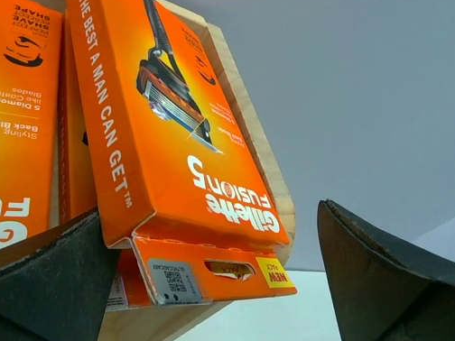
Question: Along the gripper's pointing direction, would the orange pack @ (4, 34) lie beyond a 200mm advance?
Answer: No.

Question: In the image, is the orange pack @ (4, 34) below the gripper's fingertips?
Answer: No.

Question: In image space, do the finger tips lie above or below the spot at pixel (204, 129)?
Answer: Below.

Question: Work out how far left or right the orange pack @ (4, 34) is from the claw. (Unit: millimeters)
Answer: Left: 123mm.

